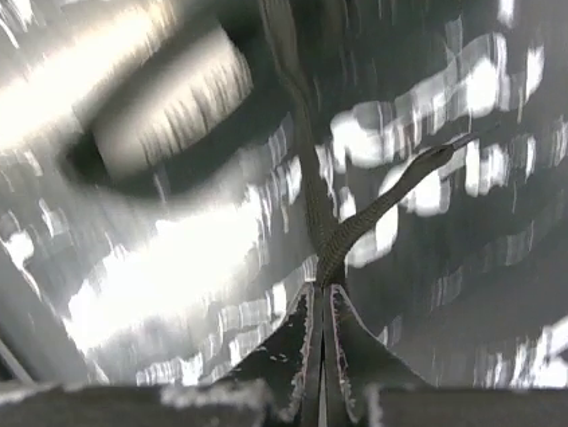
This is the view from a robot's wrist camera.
Input: Depth estimate for point <181, 20>, please. (Unit: mm) Number only.
Output: 265
Input: Between point <298, 261> and point <191, 12>, how far is it? (Unit: mm) Number only.
Output: 136
Input: Depth to point <156, 204>, please. (Unit: mm) Number only.
Output: 276
